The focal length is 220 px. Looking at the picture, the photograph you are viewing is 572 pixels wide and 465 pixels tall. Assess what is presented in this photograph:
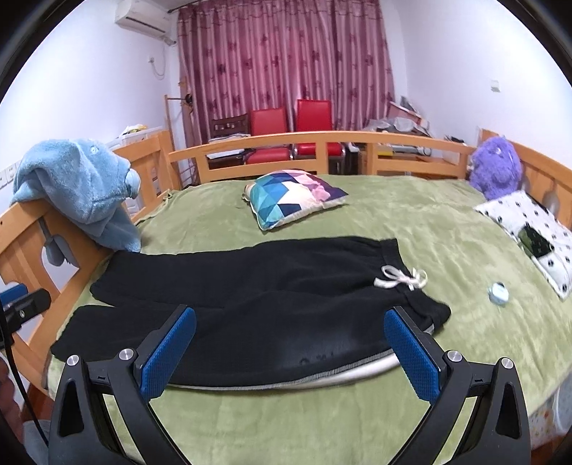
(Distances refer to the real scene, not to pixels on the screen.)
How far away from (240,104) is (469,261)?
2.414m

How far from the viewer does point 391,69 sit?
5.964 ft

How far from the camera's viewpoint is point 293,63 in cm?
185.6

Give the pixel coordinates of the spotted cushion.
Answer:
(534, 236)

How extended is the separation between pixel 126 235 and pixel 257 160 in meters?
1.354

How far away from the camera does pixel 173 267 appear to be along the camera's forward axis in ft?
1.964

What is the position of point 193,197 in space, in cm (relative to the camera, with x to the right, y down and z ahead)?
(-48.4, -18.5, 108.2)

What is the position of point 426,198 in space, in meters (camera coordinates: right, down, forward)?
(0.659, -0.169, 0.890)

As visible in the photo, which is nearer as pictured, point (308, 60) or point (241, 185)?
point (241, 185)

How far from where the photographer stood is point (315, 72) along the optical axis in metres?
1.897

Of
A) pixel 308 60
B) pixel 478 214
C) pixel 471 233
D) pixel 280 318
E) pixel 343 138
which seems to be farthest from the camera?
pixel 308 60

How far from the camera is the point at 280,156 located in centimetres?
182.0

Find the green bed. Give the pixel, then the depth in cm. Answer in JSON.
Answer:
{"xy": [448, 229], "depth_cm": 65.5}

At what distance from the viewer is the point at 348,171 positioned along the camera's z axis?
6.350 feet

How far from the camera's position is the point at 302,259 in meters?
0.571

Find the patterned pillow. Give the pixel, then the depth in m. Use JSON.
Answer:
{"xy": [293, 196], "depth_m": 0.768}

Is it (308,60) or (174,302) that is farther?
(308,60)

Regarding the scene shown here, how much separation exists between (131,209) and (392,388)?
48.91 inches

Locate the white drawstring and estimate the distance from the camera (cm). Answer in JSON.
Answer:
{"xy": [401, 279], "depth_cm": 44.8}

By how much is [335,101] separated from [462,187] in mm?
1651

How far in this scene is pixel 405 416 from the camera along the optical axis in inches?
8.55
